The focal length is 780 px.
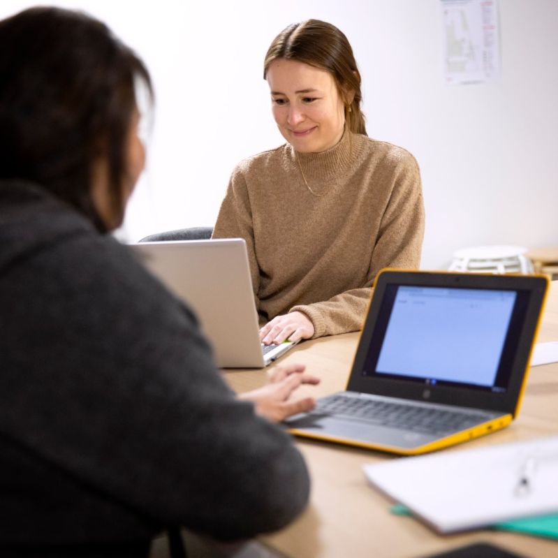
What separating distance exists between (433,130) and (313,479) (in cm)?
363

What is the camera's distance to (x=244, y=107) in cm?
380

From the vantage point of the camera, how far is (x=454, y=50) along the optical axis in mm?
4348

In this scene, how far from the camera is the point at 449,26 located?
432 cm

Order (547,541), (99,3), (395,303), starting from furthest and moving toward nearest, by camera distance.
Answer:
1. (99,3)
2. (395,303)
3. (547,541)

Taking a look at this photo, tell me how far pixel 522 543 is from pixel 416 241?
1265 mm

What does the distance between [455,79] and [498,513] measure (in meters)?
3.90

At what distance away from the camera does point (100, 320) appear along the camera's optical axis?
70cm

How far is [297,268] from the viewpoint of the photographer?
2.11 metres

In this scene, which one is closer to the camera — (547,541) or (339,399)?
(547,541)

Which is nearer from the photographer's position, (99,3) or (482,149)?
(99,3)

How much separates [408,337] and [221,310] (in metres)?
0.43

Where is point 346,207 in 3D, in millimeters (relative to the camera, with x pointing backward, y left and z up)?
(-2094, -179, 192)

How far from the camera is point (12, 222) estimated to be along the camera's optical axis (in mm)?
719

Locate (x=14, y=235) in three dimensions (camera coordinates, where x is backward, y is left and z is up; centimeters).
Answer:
(-71, 24, 4)

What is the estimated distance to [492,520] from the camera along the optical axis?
80 cm

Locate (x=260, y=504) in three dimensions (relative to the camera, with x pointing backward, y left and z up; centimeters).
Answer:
(-77, 2, -22)

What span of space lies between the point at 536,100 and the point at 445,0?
84 centimetres

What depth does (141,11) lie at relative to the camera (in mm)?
3490

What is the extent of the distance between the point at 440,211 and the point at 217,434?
389cm

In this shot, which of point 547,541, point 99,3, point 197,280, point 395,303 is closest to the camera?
point 547,541

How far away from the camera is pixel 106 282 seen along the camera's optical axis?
711 millimetres
